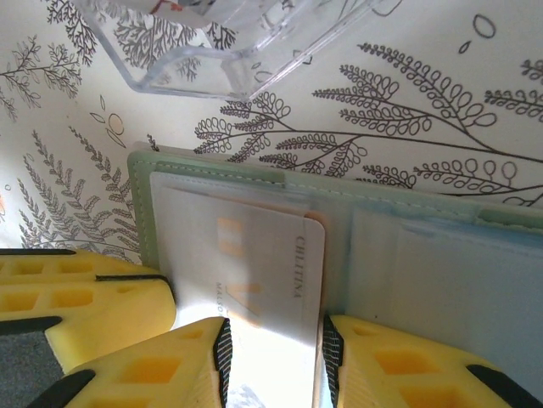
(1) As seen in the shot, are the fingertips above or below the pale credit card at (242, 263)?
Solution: below
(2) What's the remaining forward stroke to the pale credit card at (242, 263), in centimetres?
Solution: 1.1
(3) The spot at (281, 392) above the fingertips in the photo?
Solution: no
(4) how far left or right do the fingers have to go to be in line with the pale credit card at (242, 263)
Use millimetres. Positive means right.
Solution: -10
